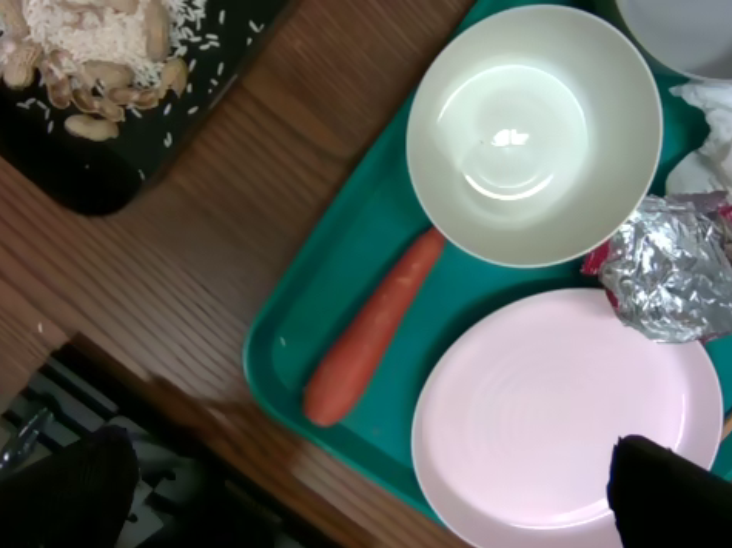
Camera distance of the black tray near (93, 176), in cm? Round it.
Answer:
About 28 centimeters from the camera.
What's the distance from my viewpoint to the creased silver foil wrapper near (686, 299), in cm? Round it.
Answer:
I'd say 25 centimeters.
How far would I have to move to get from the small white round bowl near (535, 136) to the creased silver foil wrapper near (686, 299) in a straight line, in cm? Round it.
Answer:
They're about 12 centimeters apart.
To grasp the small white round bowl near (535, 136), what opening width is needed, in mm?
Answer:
I'd say 118 millimeters.
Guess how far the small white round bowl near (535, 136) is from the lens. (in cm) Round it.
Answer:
About 27 centimeters.
